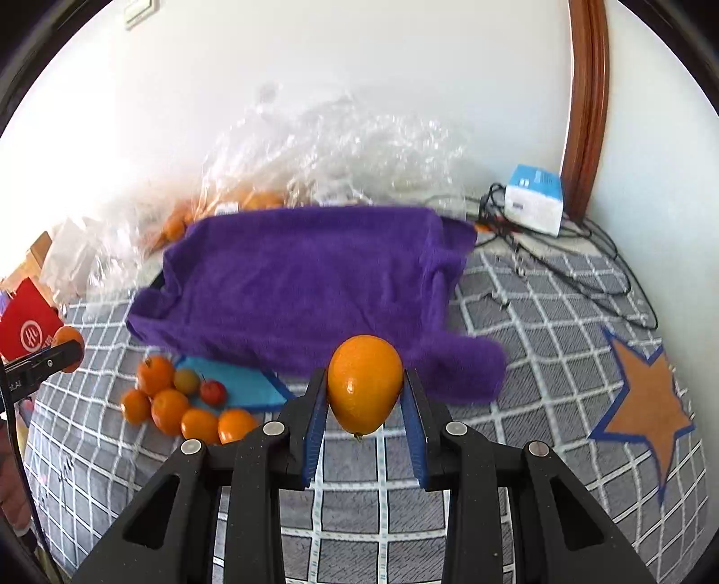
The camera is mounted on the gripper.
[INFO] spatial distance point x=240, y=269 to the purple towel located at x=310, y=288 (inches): 4
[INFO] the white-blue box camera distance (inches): 12
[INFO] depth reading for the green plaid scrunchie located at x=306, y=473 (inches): not in this picture
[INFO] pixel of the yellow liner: yellow liner not visible
